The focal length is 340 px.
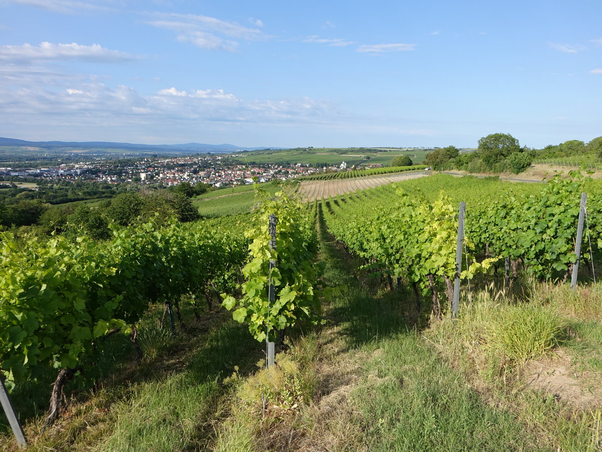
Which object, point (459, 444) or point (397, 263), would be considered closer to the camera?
point (459, 444)

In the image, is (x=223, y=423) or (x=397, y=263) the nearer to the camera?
(x=223, y=423)

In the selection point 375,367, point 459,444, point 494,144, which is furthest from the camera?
point 494,144

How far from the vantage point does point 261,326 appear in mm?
4102

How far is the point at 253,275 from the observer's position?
13.1 ft

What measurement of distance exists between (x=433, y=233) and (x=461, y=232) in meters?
0.48

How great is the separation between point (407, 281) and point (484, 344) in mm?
3615

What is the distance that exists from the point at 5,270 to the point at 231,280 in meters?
5.13

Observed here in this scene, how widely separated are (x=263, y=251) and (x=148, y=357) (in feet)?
8.37

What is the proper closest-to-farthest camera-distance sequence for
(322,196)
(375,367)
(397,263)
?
(375,367) < (397,263) < (322,196)

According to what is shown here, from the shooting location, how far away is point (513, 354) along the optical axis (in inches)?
146

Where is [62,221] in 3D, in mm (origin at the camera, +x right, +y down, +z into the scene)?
(-31247, -626, 44906)

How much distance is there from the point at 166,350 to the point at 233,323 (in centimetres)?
129

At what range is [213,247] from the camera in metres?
7.46

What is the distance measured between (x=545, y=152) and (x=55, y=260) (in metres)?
85.9

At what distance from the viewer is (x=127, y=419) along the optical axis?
10.8 ft

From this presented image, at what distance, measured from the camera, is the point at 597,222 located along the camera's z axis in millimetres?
6547

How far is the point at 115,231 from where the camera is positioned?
16.9 ft

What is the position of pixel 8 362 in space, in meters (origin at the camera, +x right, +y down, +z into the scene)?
(-2.46, 1.15, 2.88)

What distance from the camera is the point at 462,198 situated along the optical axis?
24.6m

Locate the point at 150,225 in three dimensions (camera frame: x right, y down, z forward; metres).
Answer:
(-2.37, -0.01, 5.41)

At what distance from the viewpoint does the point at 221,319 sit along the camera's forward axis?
684cm
